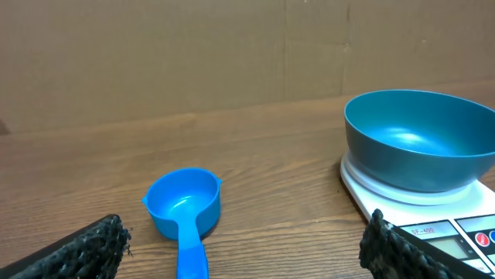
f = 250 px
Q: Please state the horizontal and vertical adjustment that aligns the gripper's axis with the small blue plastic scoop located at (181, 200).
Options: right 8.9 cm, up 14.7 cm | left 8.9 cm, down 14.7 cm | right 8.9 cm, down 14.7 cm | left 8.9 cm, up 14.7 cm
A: left 8.9 cm, down 14.7 cm
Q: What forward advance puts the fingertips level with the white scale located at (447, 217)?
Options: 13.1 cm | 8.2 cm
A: 13.1 cm
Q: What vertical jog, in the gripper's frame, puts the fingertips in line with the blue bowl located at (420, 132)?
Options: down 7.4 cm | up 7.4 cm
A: down 7.4 cm
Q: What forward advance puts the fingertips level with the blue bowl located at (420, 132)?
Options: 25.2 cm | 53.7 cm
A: 25.2 cm
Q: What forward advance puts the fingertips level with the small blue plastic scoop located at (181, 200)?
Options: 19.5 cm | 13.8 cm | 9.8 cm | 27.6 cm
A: 19.5 cm
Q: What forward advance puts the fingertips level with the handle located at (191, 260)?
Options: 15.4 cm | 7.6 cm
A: 7.6 cm
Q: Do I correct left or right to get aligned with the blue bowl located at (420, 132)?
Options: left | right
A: right
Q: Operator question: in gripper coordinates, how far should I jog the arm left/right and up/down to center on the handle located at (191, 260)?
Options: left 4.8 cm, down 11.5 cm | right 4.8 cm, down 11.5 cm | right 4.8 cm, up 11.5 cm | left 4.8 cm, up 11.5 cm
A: left 4.8 cm, down 11.5 cm
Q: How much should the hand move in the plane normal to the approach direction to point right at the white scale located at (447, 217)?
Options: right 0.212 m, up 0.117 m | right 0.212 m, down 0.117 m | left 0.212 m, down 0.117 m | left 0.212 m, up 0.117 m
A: right 0.212 m, down 0.117 m
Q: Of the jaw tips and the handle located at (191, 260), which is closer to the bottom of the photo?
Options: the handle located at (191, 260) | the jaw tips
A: the handle located at (191, 260)
